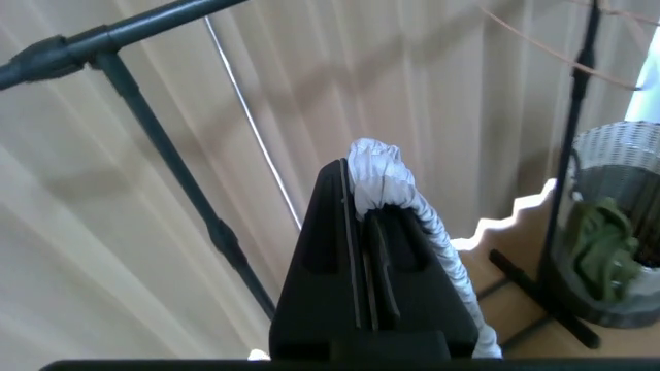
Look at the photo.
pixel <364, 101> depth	78.1 centimeters
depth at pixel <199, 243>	77.1 centimeters
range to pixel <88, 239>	68.0 centimeters
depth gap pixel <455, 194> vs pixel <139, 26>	79.1 centimeters
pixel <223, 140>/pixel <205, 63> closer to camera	pixel <205, 63>
